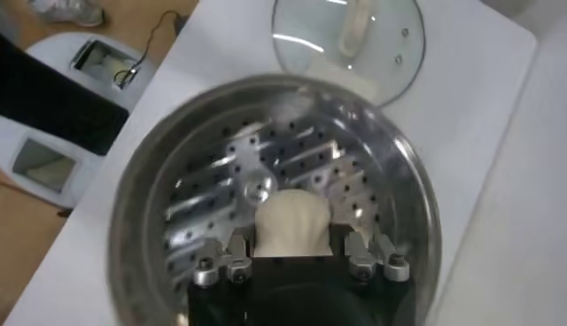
- Which is nearer to the camera, would you say: the spot at pixel (201, 43) or the spot at pixel (308, 185)? Tell me briefly.
- The spot at pixel (308, 185) is closer to the camera.
- Which is nearer to the camera, would you say: the spot at pixel (439, 171) or the spot at pixel (32, 209)? Tell me briefly.
- The spot at pixel (439, 171) is closer to the camera.
- Which is nearer to the camera, would you say: the spot at pixel (477, 68) or the spot at pixel (98, 37)? Tell me briefly.
- The spot at pixel (477, 68) is closer to the camera.
- distance camera the spot at pixel (53, 218)
Tell me briefly.
- That's 113.1 centimetres.
- How far is the spot at pixel (32, 209) to the spot at pixel (98, 37)? Tell me briefly.
- Roughly 71.8 centimetres.
